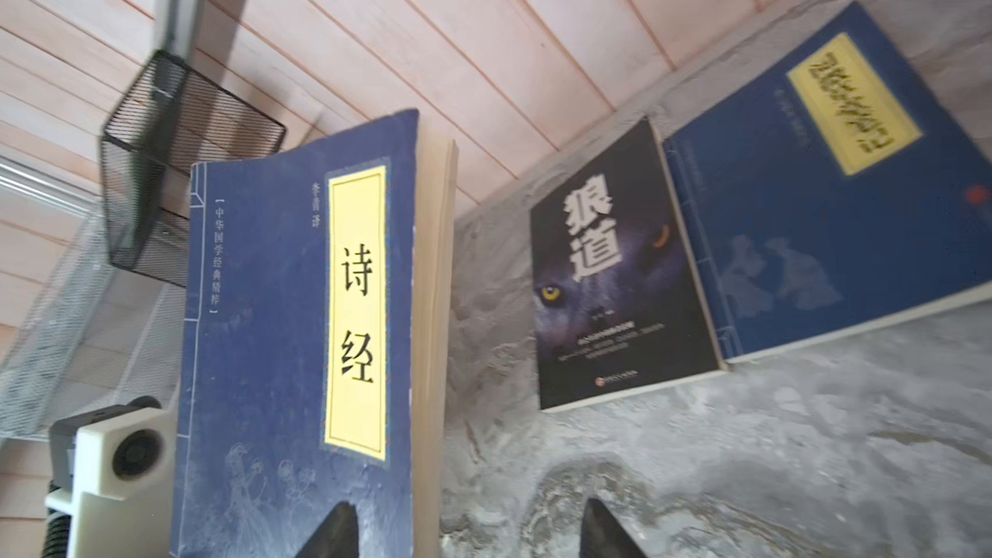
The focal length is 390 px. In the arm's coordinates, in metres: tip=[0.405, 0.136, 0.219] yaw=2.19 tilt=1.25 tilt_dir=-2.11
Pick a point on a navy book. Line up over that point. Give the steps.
Navy book: pixel (856, 221)
Where the gripper would land: (775, 557)
Offset right in the picture ≈ 0.096 m
Offset up in the picture ≈ 0.140 m
Picture right, in the arm's axes = (cos(yaw), sin(yaw)) = (cos(2.19), sin(2.19)) = (-0.580, 0.814)
Picture up, in the arm's axes = (-sin(yaw), cos(yaw)) = (-0.814, -0.580)
Move = offset right × picture right + offset up × picture up = 0.096 × (-0.580, 0.814) + 0.140 × (-0.814, -0.580) = (-0.170, -0.003) m
New position = tip + move = (0.405, 0.136) + (-0.170, -0.003) = (0.235, 0.133) m
Distance to move = √((-0.170)² + (-0.003)²) = 0.170 m
Lined up already (within 0.02 m)? 0.170 ≥ 0.02, so no
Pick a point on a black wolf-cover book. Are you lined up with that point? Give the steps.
Black wolf-cover book: pixel (623, 330)
Where the gripper would land: (775, 557)
Offset right in the picture ≈ -0.046 m
Offset up in the picture ≈ 0.140 m
Picture right, in the arm's axes = (cos(yaw), sin(yaw)) = (cos(2.19), sin(2.19)) = (-0.580, 0.814)
Picture up, in the arm's axes = (-sin(yaw), cos(yaw)) = (-0.814, -0.580)
Move = offset right × picture right + offset up × picture up = -0.046 × (-0.580, 0.814) + 0.140 × (-0.814, -0.580) = (-0.087, -0.119) m
New position = tip + move = (0.405, 0.136) + (-0.087, -0.119) = (0.318, 0.017) m
Distance to move = √((-0.087)² + (-0.119)²) = 0.147 m
Lined up (within 0.02 m)? 0.147 ≥ 0.02, so no
